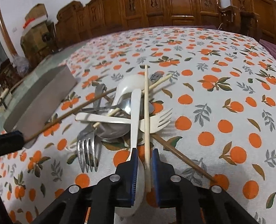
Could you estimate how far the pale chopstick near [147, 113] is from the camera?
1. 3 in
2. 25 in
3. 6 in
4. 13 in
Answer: 3. 6 in
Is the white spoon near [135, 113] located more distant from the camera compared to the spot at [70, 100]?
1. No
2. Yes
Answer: 1. No
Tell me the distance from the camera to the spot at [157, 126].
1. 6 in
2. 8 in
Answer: 1. 6 in
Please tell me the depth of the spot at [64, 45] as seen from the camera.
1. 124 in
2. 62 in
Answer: 2. 62 in
